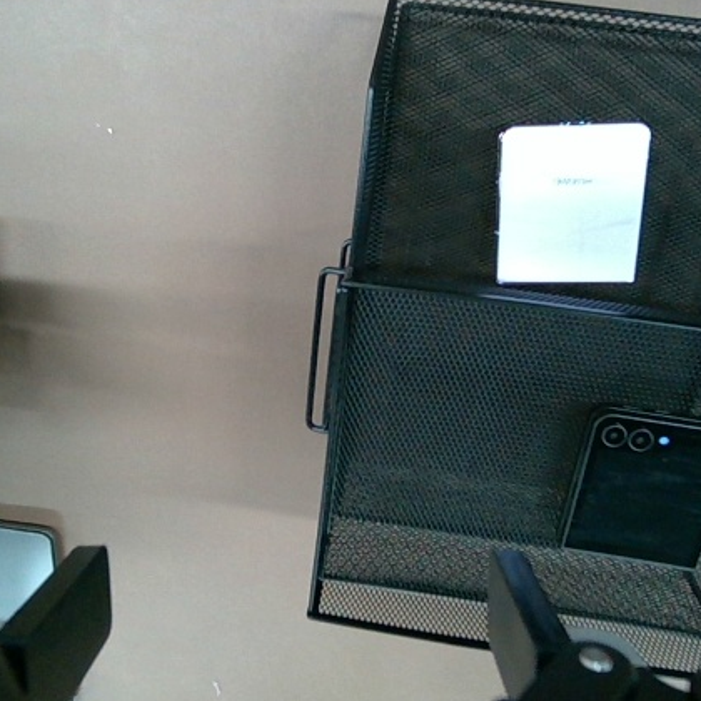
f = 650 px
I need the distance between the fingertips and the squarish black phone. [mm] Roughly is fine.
237

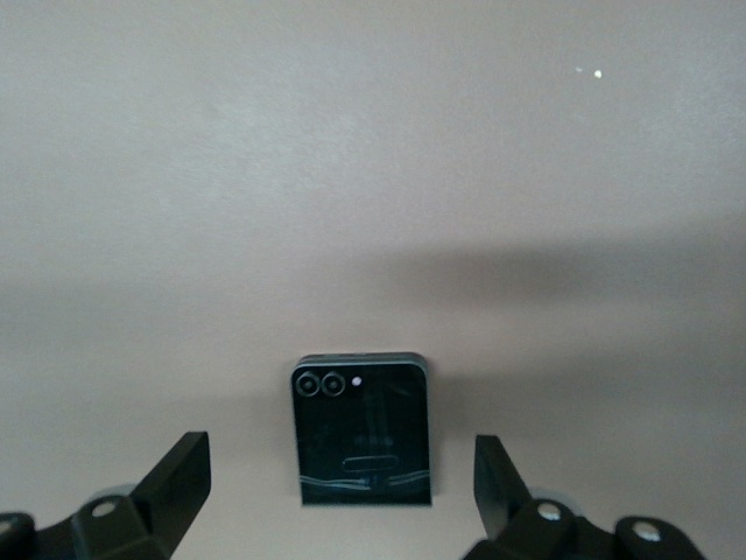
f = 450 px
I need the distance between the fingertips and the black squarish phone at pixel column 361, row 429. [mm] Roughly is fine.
71

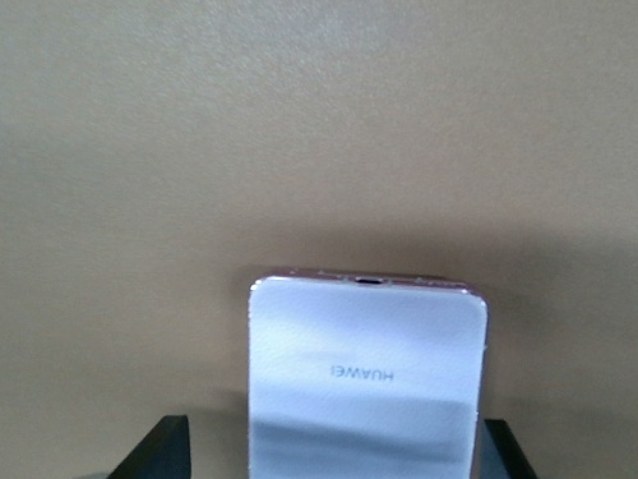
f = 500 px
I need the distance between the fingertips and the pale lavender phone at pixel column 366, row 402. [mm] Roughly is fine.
20

